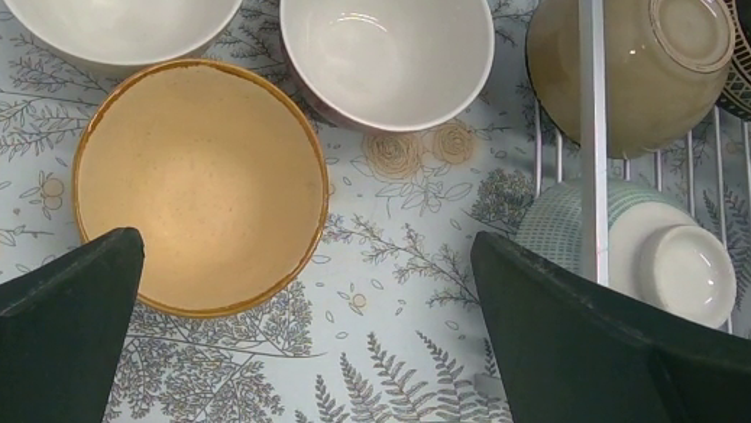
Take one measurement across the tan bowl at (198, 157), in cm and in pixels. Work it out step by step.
Real size ≈ 11.3 cm
Edge pixels: (112, 92), (291, 280)
Apparent size = √((291 − 112)² + (280 − 92)²) = 260 px
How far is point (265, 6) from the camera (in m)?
0.340
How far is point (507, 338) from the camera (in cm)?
12.7
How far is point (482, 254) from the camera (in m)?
0.146
